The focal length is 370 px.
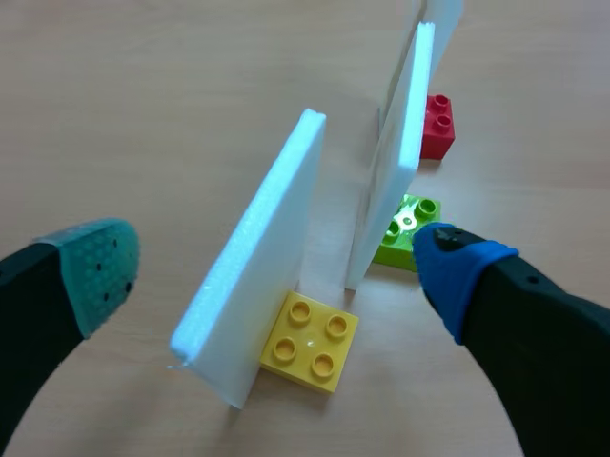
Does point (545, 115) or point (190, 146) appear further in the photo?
point (545, 115)

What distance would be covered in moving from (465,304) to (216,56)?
0.798 ft

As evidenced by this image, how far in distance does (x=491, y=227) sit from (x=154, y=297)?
7.22 inches

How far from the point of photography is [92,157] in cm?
22.0

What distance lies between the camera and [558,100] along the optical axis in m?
0.26

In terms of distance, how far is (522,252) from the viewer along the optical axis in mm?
202

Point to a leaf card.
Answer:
(258,285)

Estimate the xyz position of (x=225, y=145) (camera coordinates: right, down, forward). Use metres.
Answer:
(-0.052, -0.050, 0.228)

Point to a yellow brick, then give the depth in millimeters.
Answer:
[309,341], 164 millimeters

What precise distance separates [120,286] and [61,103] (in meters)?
0.19

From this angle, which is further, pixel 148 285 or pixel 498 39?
pixel 498 39

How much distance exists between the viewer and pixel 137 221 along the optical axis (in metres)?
0.20

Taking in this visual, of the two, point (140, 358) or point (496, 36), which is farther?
point (496, 36)

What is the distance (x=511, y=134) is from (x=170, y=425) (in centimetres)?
25.3

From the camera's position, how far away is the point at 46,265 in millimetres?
88

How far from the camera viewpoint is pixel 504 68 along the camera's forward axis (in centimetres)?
26.9

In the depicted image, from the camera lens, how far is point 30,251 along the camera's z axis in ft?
0.29

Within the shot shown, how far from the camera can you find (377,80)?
258mm

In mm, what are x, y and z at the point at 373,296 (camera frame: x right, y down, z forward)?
(31, 35, 188)
